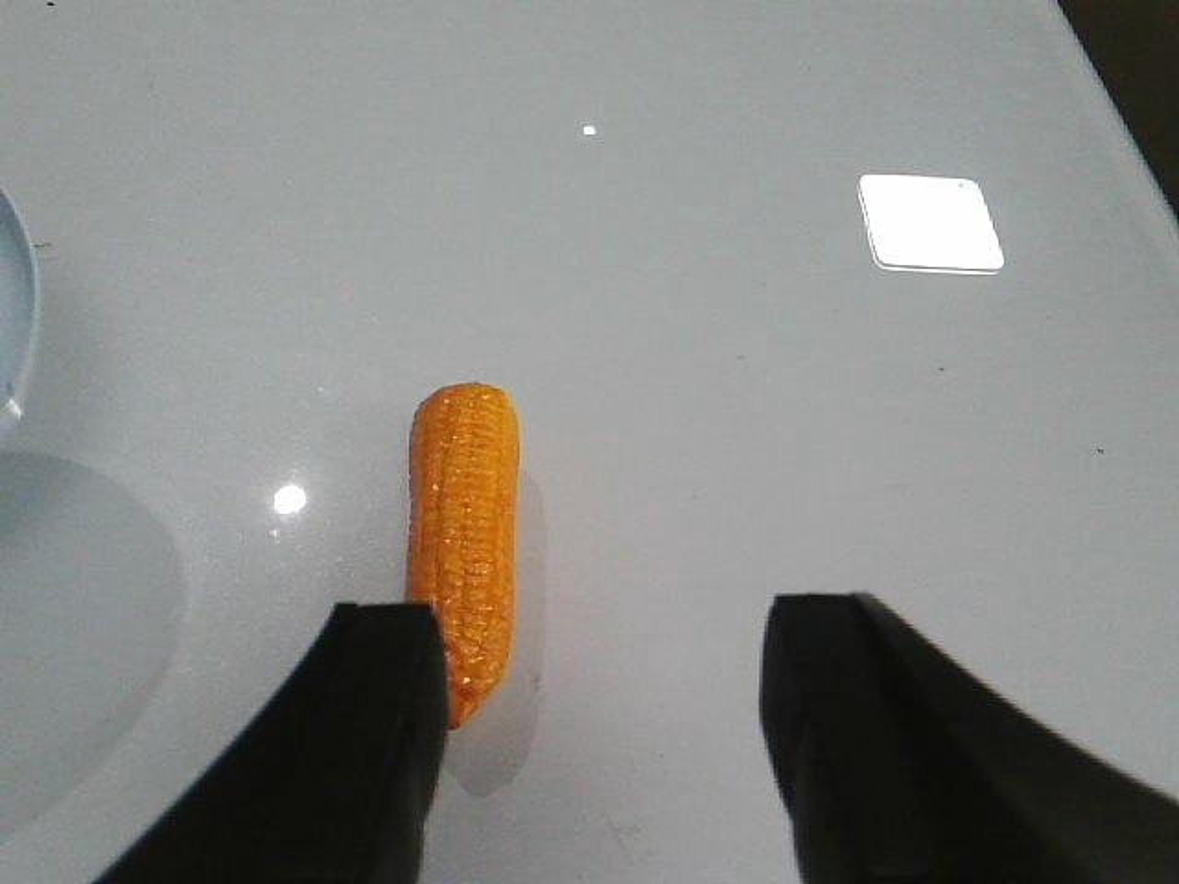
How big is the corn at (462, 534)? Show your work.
Actual size ≈ 13.0 cm
Endpoints: (459, 724), (465, 384)
Size in pixels = √((465 - 459)² + (724 - 384)²) = 340 px
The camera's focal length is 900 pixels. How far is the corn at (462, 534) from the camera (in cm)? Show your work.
Depth = focal length × actual size / size in pixels = 900 × 13.0 / 340 = 34.4 cm
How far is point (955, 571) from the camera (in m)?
0.379
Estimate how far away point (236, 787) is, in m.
0.081
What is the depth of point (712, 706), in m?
0.339
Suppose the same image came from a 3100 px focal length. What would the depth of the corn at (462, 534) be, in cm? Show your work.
Depth = focal length × actual size / size in pixels = 3100 × 13.0 / 340 = 118.5 cm
